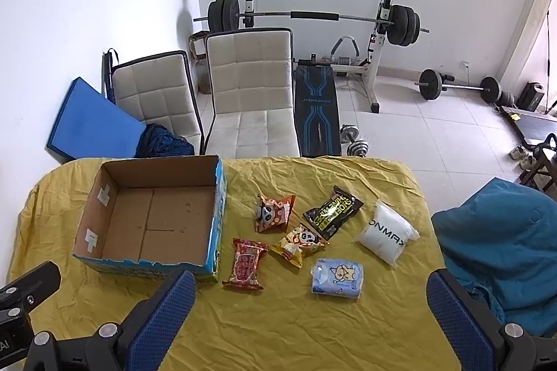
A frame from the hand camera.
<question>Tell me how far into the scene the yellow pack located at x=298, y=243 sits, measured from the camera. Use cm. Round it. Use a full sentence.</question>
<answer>Measured from the camera, the yellow pack located at x=298, y=243 is 56cm away.</answer>
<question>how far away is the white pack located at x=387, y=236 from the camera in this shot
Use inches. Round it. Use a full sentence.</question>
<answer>The depth of the white pack located at x=387, y=236 is 22in.</answer>
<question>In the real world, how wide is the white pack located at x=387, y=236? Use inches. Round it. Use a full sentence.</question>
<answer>A gripper closing on the white pack located at x=387, y=236 needs an opening of about 4in.</answer>
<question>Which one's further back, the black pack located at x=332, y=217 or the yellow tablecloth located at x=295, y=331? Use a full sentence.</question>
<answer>Between the yellow tablecloth located at x=295, y=331 and the black pack located at x=332, y=217, the one that lies farther from the camera is the black pack.</answer>
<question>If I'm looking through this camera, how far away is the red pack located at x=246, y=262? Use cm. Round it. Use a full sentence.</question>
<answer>The red pack located at x=246, y=262 sits 53cm from the camera.</answer>
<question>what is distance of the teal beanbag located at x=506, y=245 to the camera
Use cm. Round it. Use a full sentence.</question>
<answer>In this image, the depth of the teal beanbag located at x=506, y=245 is roughly 58cm.</answer>
